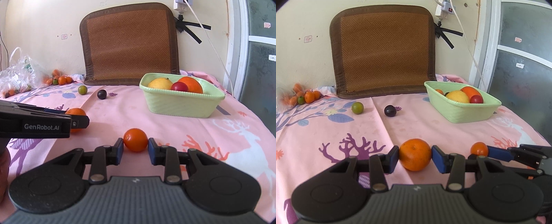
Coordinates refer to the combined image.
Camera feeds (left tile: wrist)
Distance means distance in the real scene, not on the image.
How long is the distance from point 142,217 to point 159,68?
1.633ft

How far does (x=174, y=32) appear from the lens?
0.407m

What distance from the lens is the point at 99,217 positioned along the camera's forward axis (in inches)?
1.28

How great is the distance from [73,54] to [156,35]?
0.360 m

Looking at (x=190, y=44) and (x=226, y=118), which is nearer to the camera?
(x=226, y=118)

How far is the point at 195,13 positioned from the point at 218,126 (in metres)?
0.471

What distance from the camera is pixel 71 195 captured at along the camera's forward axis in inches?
1.61

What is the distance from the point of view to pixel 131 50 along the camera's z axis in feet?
1.483

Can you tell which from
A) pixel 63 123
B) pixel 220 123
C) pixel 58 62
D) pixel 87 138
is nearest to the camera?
pixel 63 123

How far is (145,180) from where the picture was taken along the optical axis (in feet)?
0.179

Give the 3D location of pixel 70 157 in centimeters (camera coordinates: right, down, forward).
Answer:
(-4.4, 3.2, 7.6)

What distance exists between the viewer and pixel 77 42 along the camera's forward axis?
460 mm

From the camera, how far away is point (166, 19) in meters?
0.384

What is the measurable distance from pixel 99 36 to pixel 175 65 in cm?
32.7

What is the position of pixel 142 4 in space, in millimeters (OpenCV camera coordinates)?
(29, -406, 366)

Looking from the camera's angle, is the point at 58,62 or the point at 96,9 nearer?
the point at 96,9

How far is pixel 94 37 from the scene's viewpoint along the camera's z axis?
44.0 centimetres
